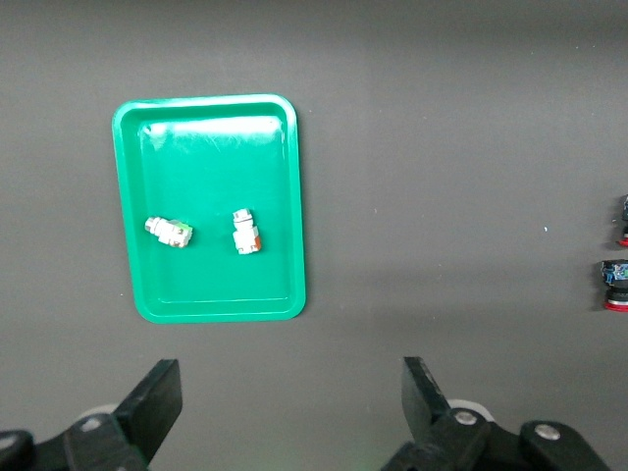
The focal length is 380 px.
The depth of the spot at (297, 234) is 56cm.
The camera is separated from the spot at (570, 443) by 9cm.
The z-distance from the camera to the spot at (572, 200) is 57cm.
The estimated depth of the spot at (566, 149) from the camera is 56cm.
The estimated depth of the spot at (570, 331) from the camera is 61cm.
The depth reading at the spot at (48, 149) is 58cm.
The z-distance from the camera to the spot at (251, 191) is 58cm.
